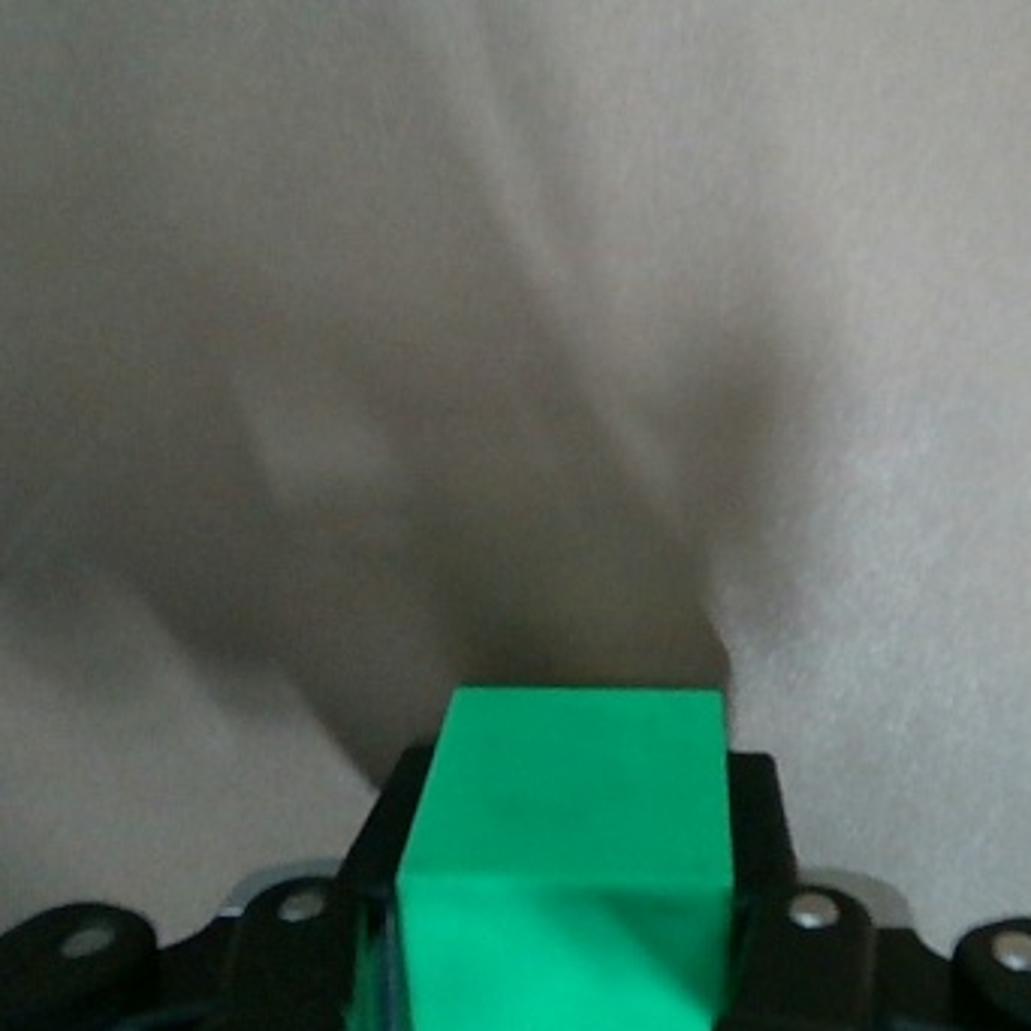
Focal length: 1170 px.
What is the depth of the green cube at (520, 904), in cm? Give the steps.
Physical size ≈ 3.3 cm
Endpoints: (399, 904), (731, 904)
Apparent size = 731 - 399 = 332 px
Depth = focal length · physical size / apparent size = 1170 · 3.3 / 332 = 11.6 cm
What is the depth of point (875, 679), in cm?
16.3
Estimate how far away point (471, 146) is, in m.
0.140
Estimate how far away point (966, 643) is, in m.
0.162
